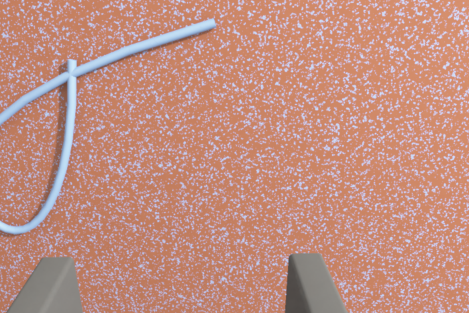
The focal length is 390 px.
How far must the end effector travel sideways and vertically to aim directly at point (355, 299), in centimetres? A rough figure will do.

Right: 11 cm, then down: 10 cm.

Point (18, 179), left or right of the fingertips, and how much, in centimetres? A rough figure will do.

Left: 12 cm.

I need the approach-axis distance from the fingertips to point (188, 293). Answer in centimetres. A rough figure will do.

~12 cm.

Vertical misalignment, gripper frame, to point (188, 293): how much and which way, in centimetres? A rough figure will do.

Down: 10 cm.

